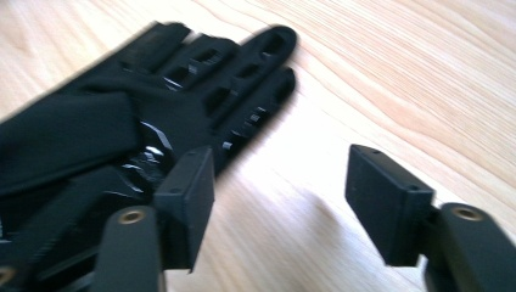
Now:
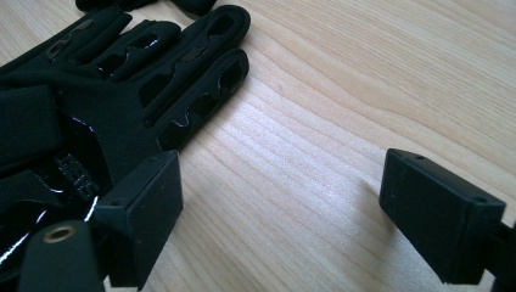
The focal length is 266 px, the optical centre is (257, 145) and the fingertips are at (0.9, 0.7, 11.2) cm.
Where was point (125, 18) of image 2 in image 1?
[185, 32]
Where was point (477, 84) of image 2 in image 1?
[501, 113]
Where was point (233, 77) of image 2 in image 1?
[282, 92]
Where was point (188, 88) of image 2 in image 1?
[244, 101]
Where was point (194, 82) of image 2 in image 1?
[249, 95]
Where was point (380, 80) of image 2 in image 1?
[413, 104]
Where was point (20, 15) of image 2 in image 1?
[86, 21]
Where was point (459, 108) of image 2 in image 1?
[483, 134]
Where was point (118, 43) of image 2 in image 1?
[182, 56]
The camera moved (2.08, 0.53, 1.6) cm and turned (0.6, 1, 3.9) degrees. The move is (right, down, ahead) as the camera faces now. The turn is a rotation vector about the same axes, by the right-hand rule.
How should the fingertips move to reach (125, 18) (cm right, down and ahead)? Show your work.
Same point in image 1: (185, 32)
Lens distortion: small
Without the rotation = (185, 32) rotated by (-0.6, -1, -3.9) degrees = (173, 40)
Parallax in x = 173 − 125 = 48 px
Pixels from centre = 173 − 257 = -84 px
Depth = (focal length × move right − pixels from centre × move ahead) ÷ parallax = (266 × 2.08 − (-84) × 1.6) ÷ 48 = (553.28 − (-134.4)) ÷ 48 = 687.68 ÷ 48 = 14.3 cm
Right of the camera = (x − centre x) × depth ÷ focal length = (125 − 257) × 14.3 ÷ 266 = -7.1 cm
Down from the camera = (y − centre y) × depth ÷ focal length = (18 − 145) × 14.3 ÷ 266 = -6.8 cm
From the fingertips = (right, down, depth) − fingertips = (-7.1, -6.8, 14.3) − (0.9, 0.7, 11.2) = (-8.0, -7.5, 3.1) cm
Between the fingers? no
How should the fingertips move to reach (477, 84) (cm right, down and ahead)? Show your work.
Same point in image 1: (501, 113)
Lens distortion: small
Without the rotation = (501, 113) rotated by (-0.6, -1, -3.9) degrees = (490, 100)
Parallax in y = 100 − 84 = 16 px
Pixels from centre = 100 − 145 = -45 px
Depth = (focal length × move down − pixels from centre × move ahead) ÷ parallax = (266 × 0.53 − (-45) × 1.6) ÷ 16 = (140.98 − (-72)) ÷ 16 = 212.98 ÷ 16 = 13.3 cm
Right of the camera ≈ 11.2 cm
Down from the camera ≈ -3.1 cm
From the fingertips = (right, down, depth) − fingertips = (11.2, -3.1, 13.3) − (0.9, 0.7, 11.2) = (10.3, -3.8, 2.1) cm
Between the fingers? no
